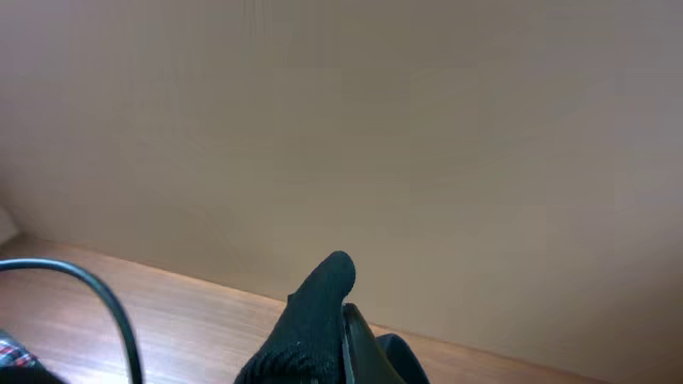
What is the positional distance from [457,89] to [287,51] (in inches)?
8.64

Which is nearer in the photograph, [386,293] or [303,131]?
[303,131]

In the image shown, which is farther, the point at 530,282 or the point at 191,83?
the point at 530,282

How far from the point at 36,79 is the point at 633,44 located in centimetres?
85.8

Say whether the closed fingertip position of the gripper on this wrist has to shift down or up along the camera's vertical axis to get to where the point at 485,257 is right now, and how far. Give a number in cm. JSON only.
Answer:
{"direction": "down", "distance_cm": 7.3}

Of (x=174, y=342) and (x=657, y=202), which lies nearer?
(x=657, y=202)

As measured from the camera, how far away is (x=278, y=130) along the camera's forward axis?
524 mm

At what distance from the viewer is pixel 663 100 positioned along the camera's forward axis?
0.36m

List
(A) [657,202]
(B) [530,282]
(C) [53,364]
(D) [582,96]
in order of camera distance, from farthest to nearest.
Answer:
(C) [53,364]
(B) [530,282]
(A) [657,202]
(D) [582,96]

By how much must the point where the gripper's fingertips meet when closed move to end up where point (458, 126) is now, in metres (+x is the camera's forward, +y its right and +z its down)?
(0.350, 0.155, -0.118)

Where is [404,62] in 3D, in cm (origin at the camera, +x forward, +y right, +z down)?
(41.6, 8.1, -15.5)

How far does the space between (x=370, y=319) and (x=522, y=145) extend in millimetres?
481

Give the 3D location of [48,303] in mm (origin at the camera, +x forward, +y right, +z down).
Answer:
(755, -638, 248)

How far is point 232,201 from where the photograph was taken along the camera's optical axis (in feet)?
2.11

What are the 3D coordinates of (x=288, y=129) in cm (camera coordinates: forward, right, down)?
(51.7, -7.4, -9.2)

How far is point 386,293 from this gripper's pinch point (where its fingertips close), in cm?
61.5

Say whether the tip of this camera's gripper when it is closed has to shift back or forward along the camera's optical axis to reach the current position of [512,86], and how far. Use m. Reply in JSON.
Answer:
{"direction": "forward", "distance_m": 0.304}

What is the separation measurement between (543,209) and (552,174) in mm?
59

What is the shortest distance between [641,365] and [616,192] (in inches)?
15.35

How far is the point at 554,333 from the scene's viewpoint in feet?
2.02

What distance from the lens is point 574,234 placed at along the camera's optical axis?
1.603ft

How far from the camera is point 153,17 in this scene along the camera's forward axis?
1.537ft

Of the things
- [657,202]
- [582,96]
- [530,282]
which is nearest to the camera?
[582,96]

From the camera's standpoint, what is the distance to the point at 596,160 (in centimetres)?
42.1

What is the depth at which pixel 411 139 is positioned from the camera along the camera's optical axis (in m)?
0.47

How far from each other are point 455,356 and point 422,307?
12.8cm

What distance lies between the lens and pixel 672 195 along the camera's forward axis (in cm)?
41.9
